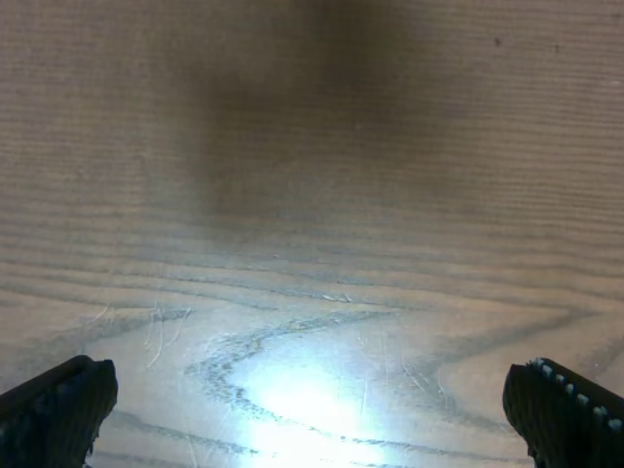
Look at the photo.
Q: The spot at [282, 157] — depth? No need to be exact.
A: 22 centimetres
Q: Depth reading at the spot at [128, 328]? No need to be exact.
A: 23 centimetres
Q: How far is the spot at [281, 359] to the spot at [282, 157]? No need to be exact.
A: 11 centimetres
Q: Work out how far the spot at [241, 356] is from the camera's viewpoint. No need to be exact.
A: 23 centimetres
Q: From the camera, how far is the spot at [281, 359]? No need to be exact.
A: 23 centimetres
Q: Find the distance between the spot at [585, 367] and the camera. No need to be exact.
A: 24 centimetres
